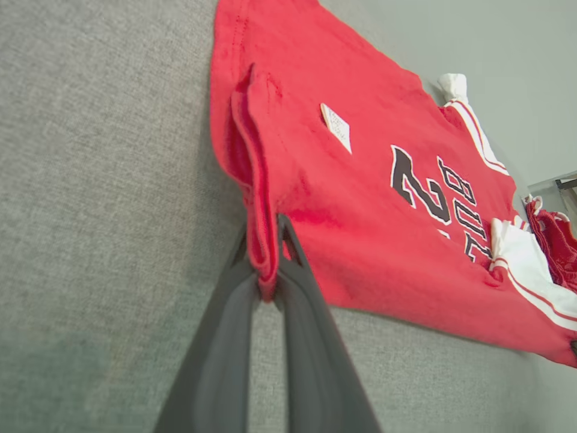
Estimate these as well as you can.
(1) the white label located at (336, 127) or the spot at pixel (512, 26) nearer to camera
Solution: white label located at (336, 127)
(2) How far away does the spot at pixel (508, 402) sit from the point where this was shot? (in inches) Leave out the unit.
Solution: 11.0
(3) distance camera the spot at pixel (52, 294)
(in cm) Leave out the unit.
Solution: 8.6
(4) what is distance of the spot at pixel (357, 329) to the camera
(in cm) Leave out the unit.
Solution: 16.9
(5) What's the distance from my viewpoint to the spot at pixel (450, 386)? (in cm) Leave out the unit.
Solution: 21.8
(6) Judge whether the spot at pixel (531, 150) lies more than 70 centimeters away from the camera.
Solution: Yes
